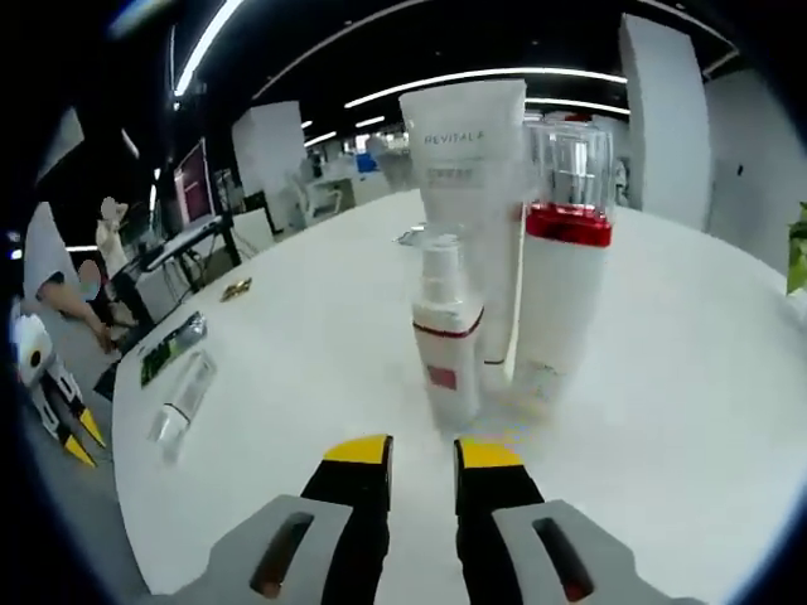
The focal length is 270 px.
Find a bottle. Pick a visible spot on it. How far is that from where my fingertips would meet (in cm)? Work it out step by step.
Where the fingertips would meet: at (441, 424), depth ≈ 12.8 cm
Bottle: at (447, 311), depth ≈ 10.9 cm
Forward = object depth - fingertip depth = 10.9 - 12.8 = -1.9 cm
Right of the fingertips ≈ 0.0 cm
Down from the fingertips ≈ -5.7 cm
Total distance = sqrt(forward^2 + right^2 + down^2) = sqrt((-1.9)^2 + 0.0^2 + (-5.7)^2) = 6.0 cm
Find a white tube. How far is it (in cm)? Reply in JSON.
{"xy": [467, 144], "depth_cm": 9.6}
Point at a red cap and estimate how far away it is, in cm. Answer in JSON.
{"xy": [584, 226], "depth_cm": 8.1}
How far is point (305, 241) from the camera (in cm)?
59.1
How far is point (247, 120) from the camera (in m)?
2.747
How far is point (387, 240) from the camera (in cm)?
48.8
